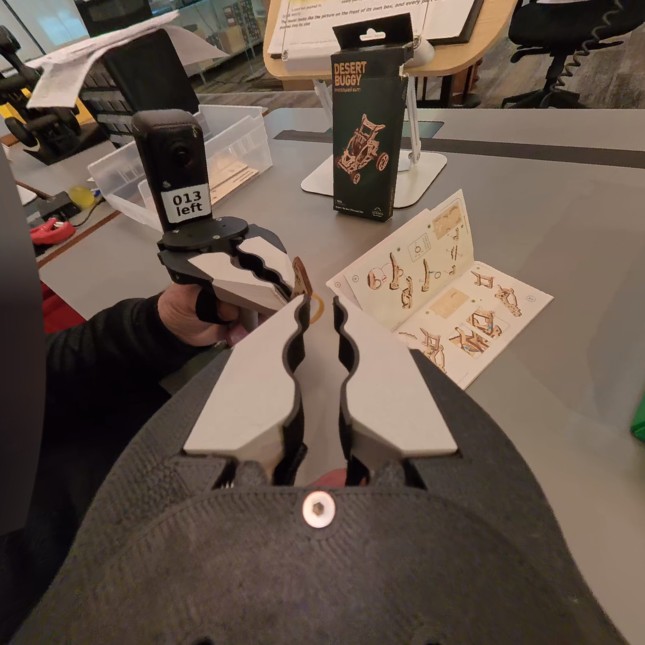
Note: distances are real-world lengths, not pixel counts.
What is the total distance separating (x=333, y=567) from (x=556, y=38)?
6.877ft

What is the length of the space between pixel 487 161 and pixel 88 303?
0.683m

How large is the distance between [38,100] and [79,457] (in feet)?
2.592

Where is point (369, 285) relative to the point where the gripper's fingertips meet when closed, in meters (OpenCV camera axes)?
(0.045, -0.021, 0.108)

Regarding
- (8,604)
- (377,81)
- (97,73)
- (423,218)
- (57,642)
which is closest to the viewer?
(57,642)

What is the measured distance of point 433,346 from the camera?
273mm

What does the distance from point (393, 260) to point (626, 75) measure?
306.3 centimetres

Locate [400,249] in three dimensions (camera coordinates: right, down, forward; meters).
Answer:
(0.077, -0.072, 0.268)

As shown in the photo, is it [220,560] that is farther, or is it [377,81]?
[377,81]

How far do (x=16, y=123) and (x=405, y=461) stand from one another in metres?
1.383

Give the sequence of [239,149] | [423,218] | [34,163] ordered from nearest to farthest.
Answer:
1. [423,218]
2. [239,149]
3. [34,163]

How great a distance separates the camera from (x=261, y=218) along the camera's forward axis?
477mm

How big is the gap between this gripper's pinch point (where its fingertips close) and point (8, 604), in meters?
0.258

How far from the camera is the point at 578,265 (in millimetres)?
295

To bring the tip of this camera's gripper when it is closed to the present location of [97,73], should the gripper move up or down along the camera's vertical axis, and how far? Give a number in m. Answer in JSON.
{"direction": "up", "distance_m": 0.522}

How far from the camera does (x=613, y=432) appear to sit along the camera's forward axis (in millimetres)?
205

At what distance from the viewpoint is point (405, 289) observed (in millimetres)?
283

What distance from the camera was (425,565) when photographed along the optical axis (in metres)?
0.043

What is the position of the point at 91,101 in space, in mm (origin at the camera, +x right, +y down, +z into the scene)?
(-585, -560, 685)

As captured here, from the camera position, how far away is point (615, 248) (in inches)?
11.76

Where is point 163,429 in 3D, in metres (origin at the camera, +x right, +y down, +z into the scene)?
(-0.039, 0.027, 0.067)

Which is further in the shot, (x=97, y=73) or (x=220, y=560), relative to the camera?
(x=97, y=73)

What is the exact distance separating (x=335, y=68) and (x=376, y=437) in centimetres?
41.6

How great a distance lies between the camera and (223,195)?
1.753ft

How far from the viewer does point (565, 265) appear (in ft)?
0.979

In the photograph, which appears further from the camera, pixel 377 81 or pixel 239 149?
pixel 239 149

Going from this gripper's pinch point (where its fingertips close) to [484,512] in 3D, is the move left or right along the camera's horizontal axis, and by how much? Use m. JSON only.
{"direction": "right", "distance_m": 0.031}
